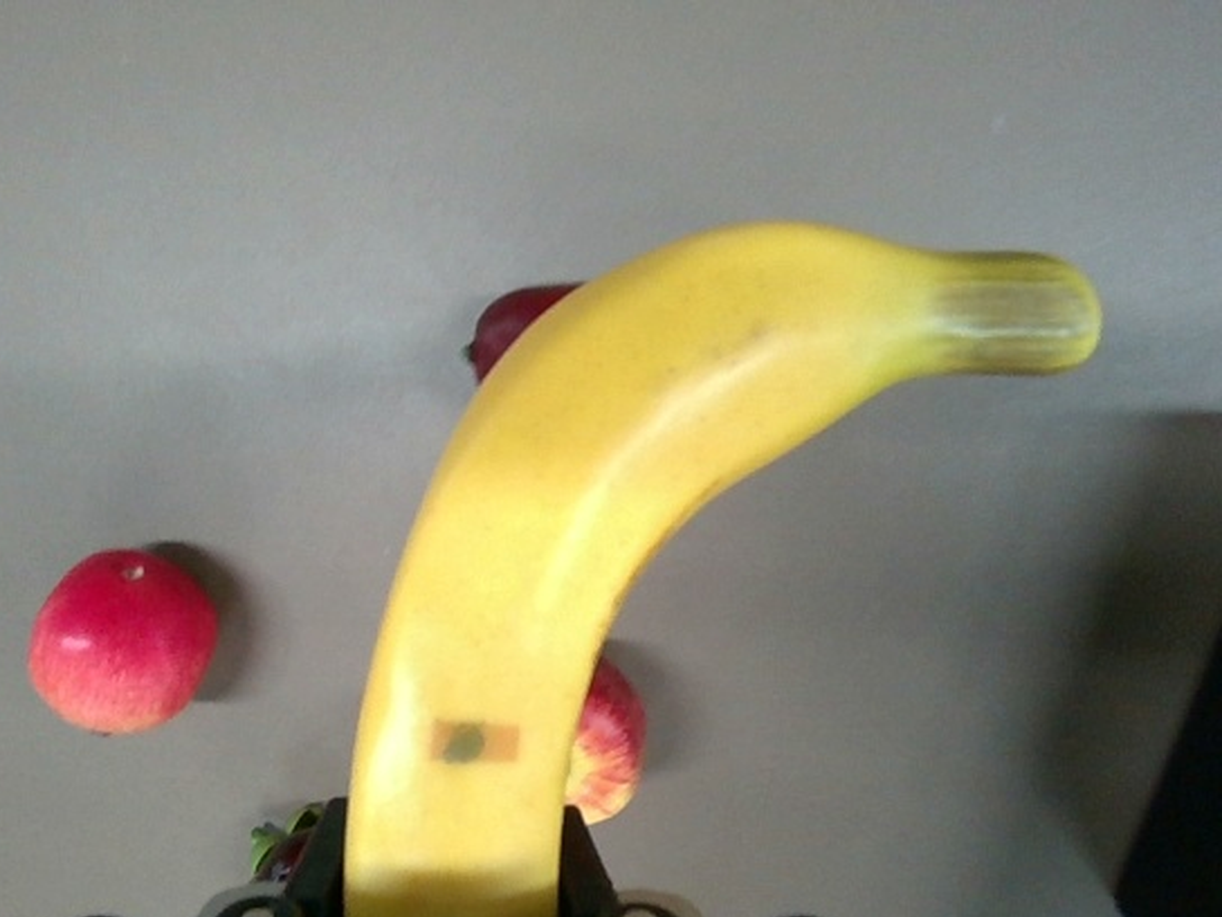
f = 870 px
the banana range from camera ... 120 millimetres
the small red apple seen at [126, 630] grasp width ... 70 millimetres
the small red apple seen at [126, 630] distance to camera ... 361 millimetres
